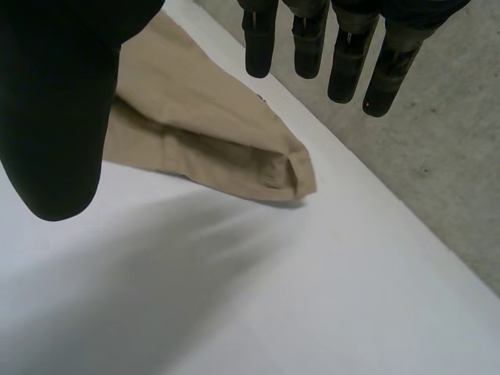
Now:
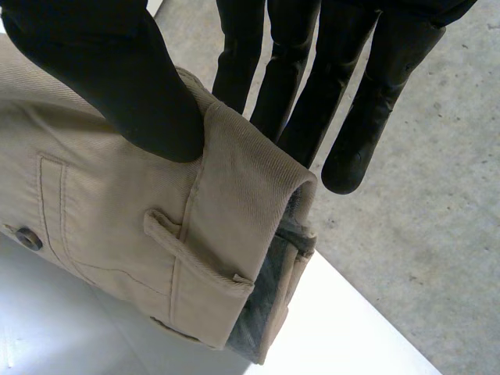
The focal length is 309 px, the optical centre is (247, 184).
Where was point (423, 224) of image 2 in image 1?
out of view
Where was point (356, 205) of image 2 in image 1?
[459, 152]
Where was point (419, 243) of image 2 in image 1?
out of view
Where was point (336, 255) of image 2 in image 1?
[426, 208]
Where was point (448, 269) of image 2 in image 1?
out of view
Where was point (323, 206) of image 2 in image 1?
[415, 152]
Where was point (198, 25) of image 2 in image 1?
out of view
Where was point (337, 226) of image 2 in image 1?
[431, 176]
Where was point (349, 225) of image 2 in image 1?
[447, 175]
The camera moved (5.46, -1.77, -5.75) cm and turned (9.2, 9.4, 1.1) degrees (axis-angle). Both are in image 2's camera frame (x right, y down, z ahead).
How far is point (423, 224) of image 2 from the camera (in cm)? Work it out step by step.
In image 1: out of view, so can't triangulate
Depth ≈ 64.0 cm
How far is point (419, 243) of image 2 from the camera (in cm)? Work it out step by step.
In image 1: out of view, so can't triangulate
Depth ≈ 64.4 cm
